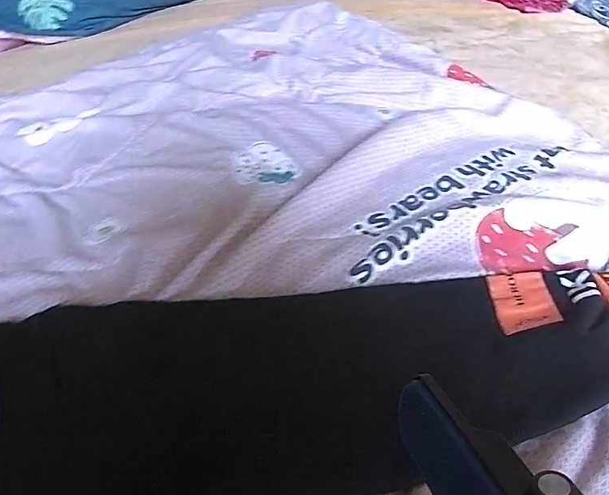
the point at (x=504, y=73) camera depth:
579 mm
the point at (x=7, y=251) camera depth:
363 mm
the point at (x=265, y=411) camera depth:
250 mm
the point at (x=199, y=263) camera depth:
336 mm
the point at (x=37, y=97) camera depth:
542 mm
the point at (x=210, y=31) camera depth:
695 mm
